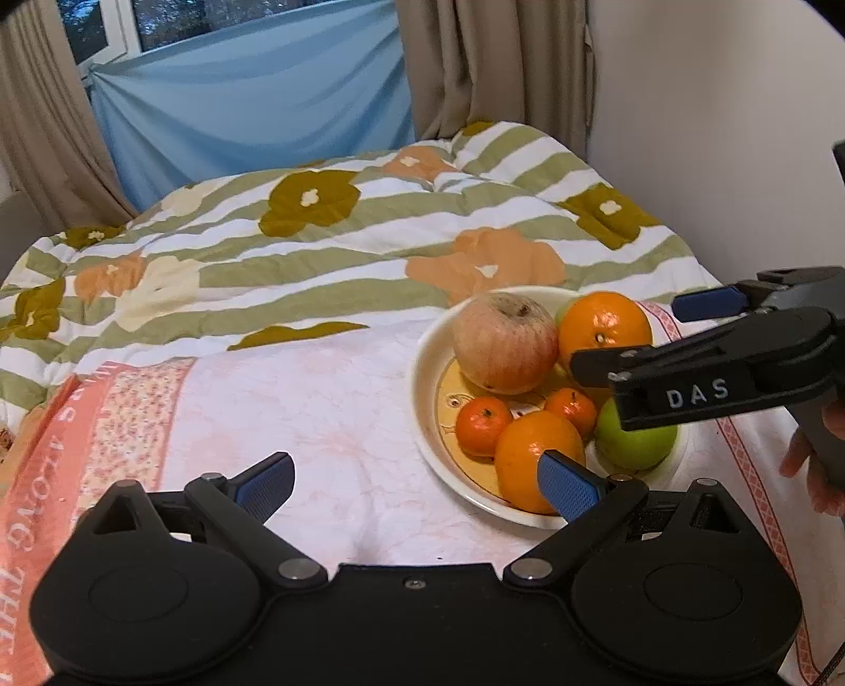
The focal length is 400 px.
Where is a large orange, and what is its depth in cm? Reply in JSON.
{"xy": [538, 432], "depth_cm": 20.1}
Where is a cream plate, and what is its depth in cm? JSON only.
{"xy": [438, 389], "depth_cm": 28.5}
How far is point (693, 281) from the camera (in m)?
0.557
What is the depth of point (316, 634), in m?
0.046
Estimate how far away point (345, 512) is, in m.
0.238
